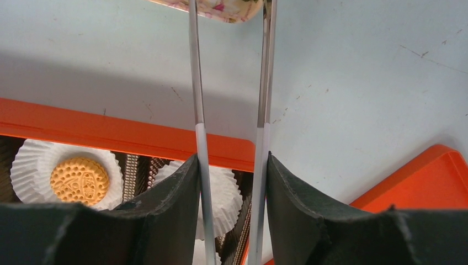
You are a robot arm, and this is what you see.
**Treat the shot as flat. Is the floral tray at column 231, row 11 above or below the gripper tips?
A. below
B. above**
B.

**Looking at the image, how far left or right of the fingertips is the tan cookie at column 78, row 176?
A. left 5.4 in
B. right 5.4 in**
A.

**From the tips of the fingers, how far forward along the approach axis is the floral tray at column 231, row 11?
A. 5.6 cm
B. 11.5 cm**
B.

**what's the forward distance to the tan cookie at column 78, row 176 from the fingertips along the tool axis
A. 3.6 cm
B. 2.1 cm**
B.

